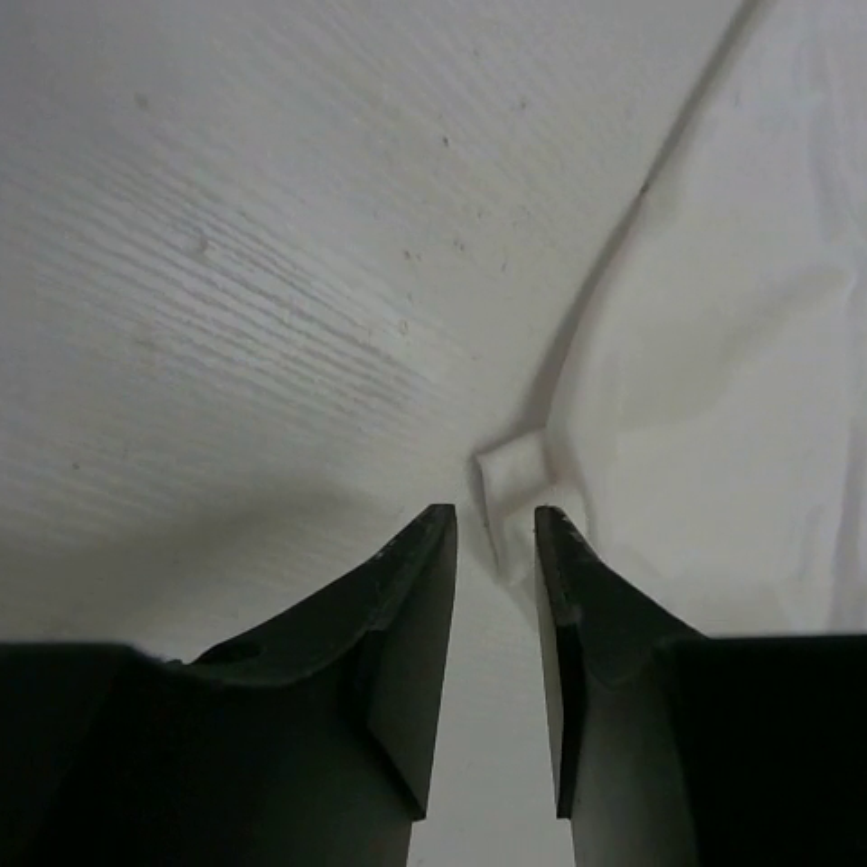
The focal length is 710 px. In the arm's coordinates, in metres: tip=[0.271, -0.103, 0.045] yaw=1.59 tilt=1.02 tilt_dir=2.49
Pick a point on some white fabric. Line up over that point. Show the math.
White fabric: at (763, 387)
Spot straight below the gripper: (395, 496)
Offset right in the image ≈ 0.182 m
Offset up in the image ≈ 0.017 m
Image right, in the arm's axes = (cos(yaw), sin(yaw)) = (cos(1.59), sin(1.59)) = (-0.019, 1.000)
Image up, in the arm's axes = (-sin(yaw), cos(yaw)) = (-1.000, -0.019)
Move = offset right · image right + offset up · image up = 0.182 · (-0.019, 1.000) + 0.017 · (-1.000, -0.019) = (-0.020, 0.182) m
New position = tip + move = (0.271, -0.103) + (-0.020, 0.182) = (0.251, 0.079) m
Distance to move = √((-0.020)² + 0.182²) = 0.183 m
Lined up before the move (within 0.02 m)? 0.183 ≥ 0.02, so no
